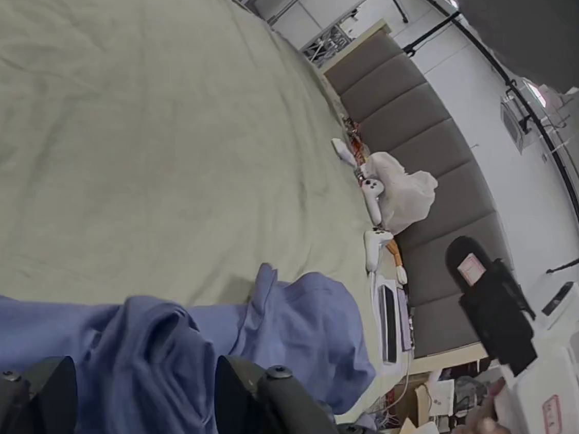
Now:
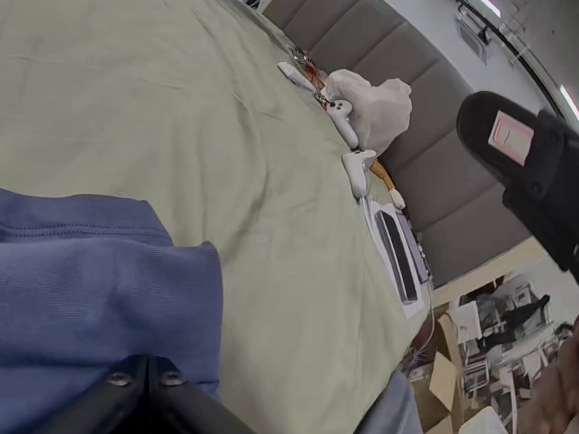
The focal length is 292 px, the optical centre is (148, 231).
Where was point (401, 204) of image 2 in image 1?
[404, 280]
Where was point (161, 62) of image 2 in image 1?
[253, 137]
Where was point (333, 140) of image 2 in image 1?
[361, 217]
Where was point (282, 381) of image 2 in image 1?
hidden
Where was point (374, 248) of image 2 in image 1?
[371, 316]
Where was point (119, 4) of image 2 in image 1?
[223, 64]
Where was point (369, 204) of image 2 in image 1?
[376, 278]
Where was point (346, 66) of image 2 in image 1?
[388, 147]
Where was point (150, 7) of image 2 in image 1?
[244, 69]
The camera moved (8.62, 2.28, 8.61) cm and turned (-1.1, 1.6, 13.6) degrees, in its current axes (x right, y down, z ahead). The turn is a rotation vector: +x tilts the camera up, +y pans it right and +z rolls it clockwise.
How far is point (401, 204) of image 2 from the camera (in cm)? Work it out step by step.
In image 1: (404, 280)
Lens distortion: too large to triangulate
Estimated depth ≈ 51.6 cm
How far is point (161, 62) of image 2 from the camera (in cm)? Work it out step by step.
In image 1: (253, 137)
Lens distortion: too large to triangulate
Estimated depth ≈ 29.7 cm
